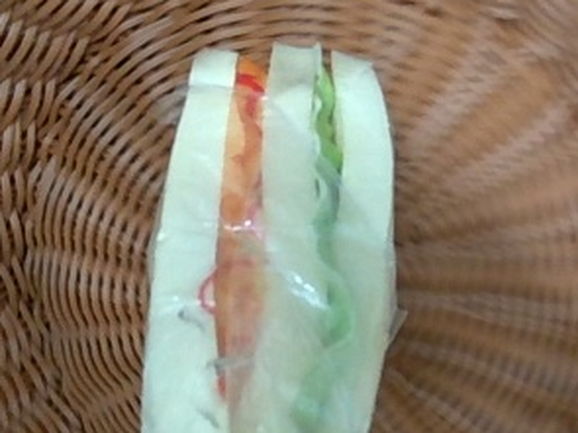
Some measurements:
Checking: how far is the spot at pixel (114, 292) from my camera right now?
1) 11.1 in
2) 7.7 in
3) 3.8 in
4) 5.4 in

1) 11.1 in

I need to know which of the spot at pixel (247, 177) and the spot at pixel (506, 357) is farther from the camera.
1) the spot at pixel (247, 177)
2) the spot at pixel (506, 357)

2) the spot at pixel (506, 357)

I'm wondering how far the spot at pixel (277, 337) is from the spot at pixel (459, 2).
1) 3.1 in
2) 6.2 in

2) 6.2 in

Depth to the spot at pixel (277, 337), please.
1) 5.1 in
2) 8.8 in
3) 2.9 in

1) 5.1 in

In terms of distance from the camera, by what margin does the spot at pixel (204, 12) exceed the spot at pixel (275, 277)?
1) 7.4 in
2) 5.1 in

2) 5.1 in

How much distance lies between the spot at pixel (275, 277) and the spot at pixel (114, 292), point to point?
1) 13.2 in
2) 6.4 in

2) 6.4 in

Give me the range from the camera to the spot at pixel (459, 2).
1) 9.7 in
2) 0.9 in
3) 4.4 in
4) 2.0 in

1) 9.7 in

